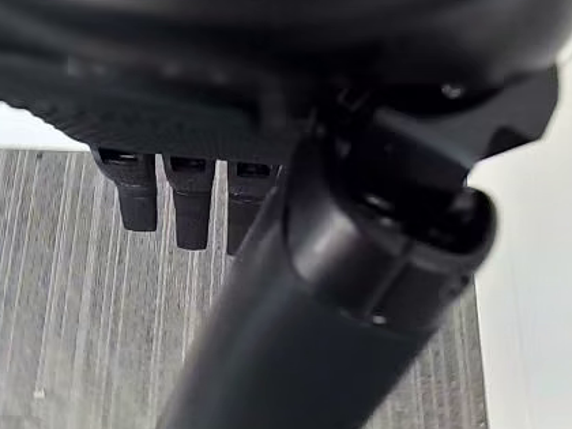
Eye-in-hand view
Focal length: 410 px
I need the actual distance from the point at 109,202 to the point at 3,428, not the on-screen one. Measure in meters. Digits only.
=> 0.342
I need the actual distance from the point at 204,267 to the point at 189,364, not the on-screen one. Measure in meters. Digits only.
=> 0.533
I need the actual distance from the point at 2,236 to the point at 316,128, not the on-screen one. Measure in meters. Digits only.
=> 0.679
